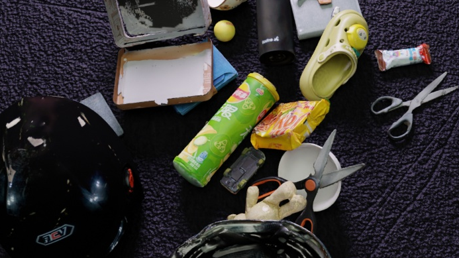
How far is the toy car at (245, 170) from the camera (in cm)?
106.7
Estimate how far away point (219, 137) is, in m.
1.04
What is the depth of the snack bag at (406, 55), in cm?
114.6
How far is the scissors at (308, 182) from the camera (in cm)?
100.9
